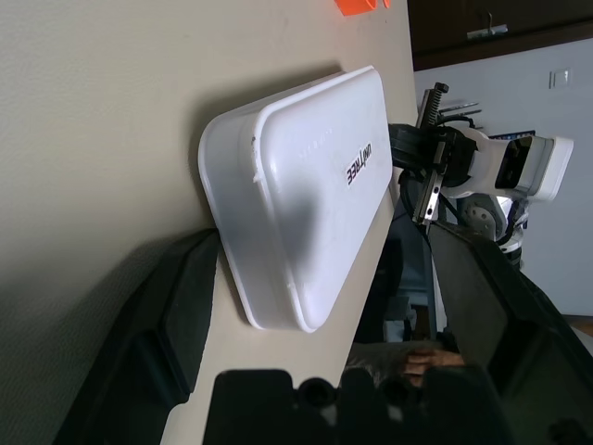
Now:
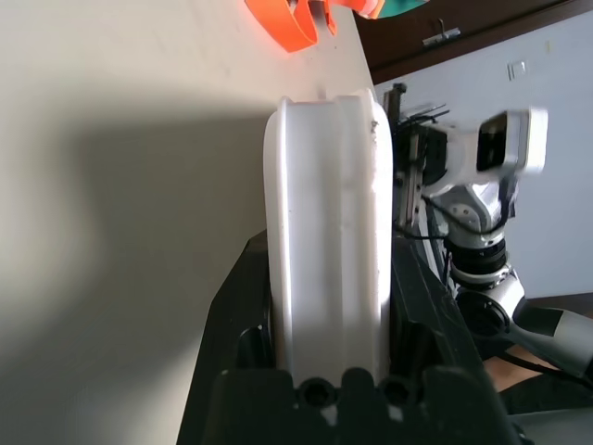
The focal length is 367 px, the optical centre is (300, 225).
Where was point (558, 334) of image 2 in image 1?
hidden
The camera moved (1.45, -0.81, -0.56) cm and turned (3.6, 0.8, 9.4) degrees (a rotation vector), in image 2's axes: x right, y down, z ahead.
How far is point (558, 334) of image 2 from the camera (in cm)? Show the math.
In image 1: hidden, so can't triangulate
Estimated depth ~ 43.3 cm
